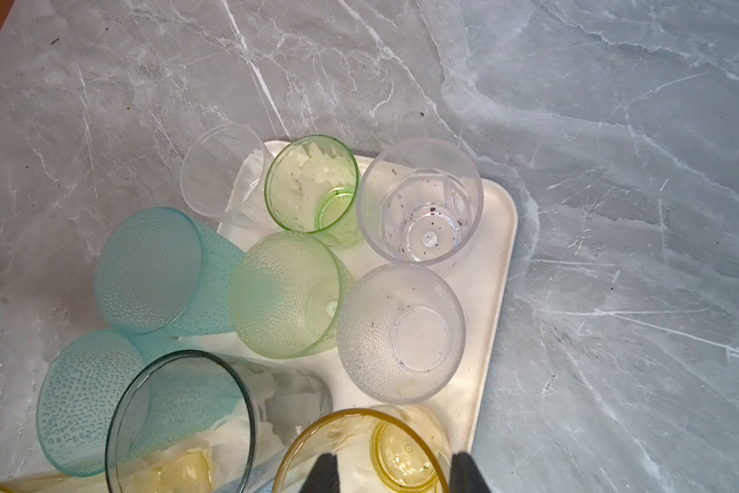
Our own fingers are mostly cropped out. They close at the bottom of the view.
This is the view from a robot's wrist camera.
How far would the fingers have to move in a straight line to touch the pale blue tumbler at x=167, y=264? About 0.211 m.
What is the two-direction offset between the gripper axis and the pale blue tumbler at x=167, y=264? 0.146 m to the left; 0.022 m down.
